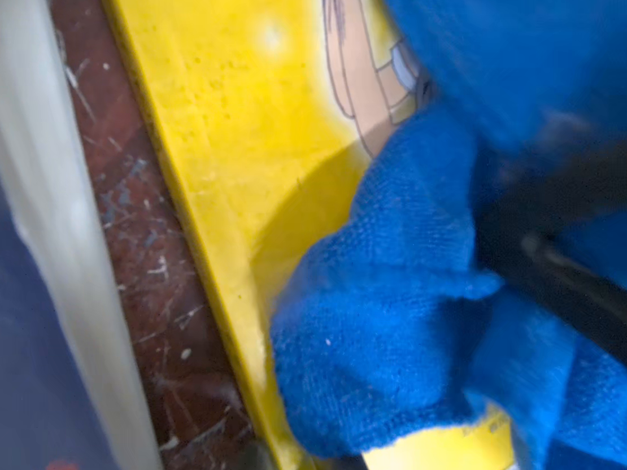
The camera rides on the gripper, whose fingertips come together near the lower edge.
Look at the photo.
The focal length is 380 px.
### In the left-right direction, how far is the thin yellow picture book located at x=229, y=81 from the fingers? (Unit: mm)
15mm to the left

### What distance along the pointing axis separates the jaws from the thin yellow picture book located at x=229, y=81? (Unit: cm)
~2.3cm

